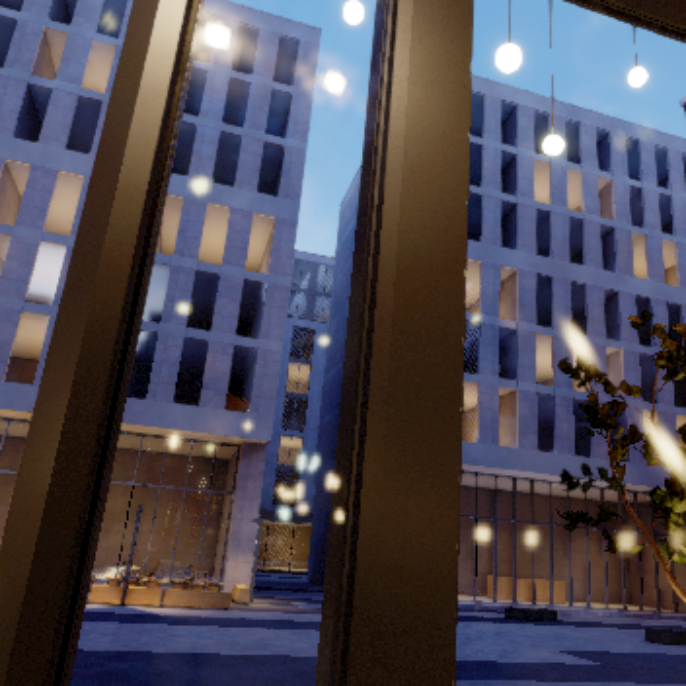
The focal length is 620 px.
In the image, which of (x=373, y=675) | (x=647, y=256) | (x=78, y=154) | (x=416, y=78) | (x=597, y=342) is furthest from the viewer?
(x=647, y=256)

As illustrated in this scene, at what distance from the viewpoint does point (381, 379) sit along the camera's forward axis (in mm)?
1365

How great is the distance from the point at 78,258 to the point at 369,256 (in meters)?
0.62

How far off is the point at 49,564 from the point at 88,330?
1.41 feet

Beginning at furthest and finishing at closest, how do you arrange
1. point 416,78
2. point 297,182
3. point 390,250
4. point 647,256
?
point 647,256 > point 297,182 > point 416,78 > point 390,250

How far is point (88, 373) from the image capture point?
121cm

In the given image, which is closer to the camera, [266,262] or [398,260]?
[398,260]

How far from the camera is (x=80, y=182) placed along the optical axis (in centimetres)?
2708

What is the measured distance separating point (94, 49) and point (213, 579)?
25.0 meters

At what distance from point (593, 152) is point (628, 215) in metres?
4.05

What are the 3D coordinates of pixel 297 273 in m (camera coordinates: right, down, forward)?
(-4.30, -6.61, 60.41)

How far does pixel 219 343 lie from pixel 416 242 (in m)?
24.9

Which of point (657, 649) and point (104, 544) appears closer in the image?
point (657, 649)

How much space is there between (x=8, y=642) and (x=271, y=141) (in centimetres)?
3015

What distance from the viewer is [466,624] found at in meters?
20.2

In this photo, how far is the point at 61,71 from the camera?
27.6m

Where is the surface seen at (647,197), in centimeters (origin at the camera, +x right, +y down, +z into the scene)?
(1732, -819, 3460)

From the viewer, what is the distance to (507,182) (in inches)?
1325

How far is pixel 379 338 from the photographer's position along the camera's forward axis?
1392 mm

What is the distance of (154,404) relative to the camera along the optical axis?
24593mm

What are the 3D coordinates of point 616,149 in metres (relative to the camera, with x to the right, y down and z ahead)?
(15.70, -11.06, 35.05)

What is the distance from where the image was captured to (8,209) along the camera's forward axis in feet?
89.8

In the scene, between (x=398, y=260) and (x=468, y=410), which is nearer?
(x=398, y=260)
